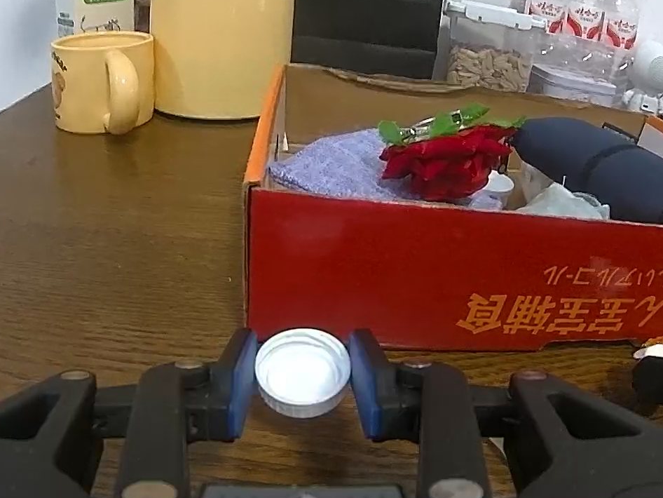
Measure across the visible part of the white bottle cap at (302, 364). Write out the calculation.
Real span ≈ 2.4 cm
Edge pixels: (302, 328), (302, 419)
Apparent span = 419 - 328 = 91 px
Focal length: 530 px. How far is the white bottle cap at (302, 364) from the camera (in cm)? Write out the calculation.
Distance from the camera = focal length × real span / apparent span = 530 × 2.4 / 91 = 14.0 cm
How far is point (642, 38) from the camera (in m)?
0.653
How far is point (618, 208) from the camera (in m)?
0.226
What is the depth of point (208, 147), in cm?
41.0
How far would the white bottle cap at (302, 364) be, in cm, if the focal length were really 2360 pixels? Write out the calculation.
Distance from the camera = focal length × real span / apparent span = 2360 × 2.4 / 91 = 62.2 cm
